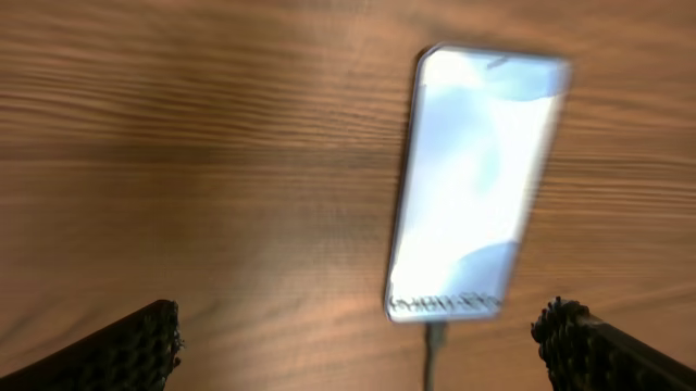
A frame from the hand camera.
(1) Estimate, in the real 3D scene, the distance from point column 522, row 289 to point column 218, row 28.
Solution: 0.23 m
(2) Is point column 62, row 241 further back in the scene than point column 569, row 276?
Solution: No
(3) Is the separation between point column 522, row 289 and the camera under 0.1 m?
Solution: No
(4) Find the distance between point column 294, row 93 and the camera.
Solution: 0.17 m
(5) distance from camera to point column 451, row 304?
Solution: 0.22 m
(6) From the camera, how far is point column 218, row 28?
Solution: 0.15 m
